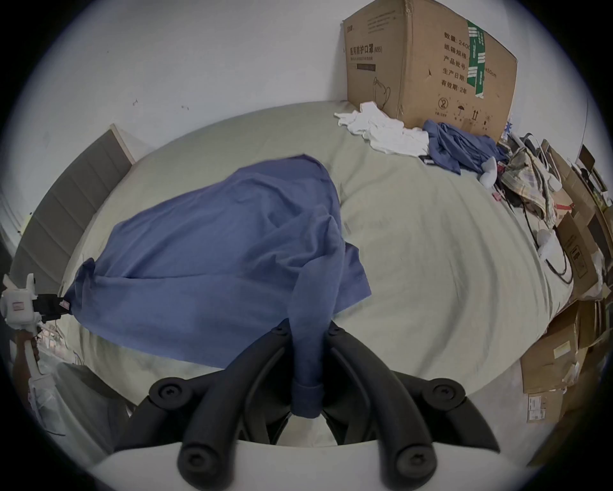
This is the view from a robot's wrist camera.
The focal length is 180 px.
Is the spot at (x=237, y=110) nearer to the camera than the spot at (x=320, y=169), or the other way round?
That's the spot at (x=320, y=169).
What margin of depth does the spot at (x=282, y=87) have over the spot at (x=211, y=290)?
Close to 20.4 inches.
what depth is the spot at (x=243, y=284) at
Roughly 8.2 inches.
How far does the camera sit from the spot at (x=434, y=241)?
Estimated at 8.9 inches.
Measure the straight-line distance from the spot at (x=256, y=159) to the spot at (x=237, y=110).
Estimated: 28.5 inches.
